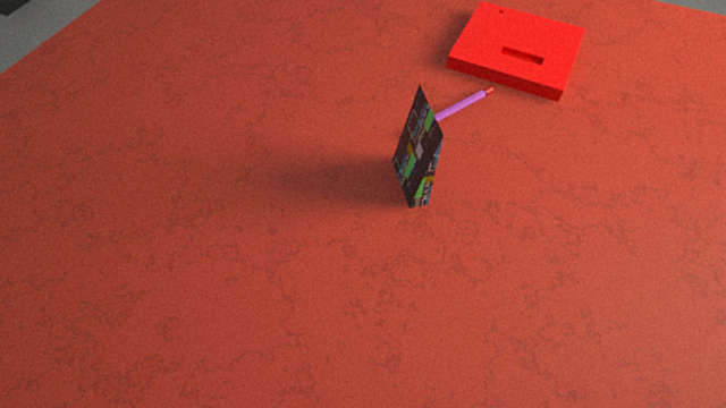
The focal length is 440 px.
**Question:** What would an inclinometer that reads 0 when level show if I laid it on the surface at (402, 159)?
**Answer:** 79 deg

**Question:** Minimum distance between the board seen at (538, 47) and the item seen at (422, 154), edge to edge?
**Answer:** 15 centimetres

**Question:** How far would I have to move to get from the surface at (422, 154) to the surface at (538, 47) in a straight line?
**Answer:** 25 centimetres

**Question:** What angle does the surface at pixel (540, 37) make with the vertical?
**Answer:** 90 deg

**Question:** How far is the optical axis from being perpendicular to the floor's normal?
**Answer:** 56 deg

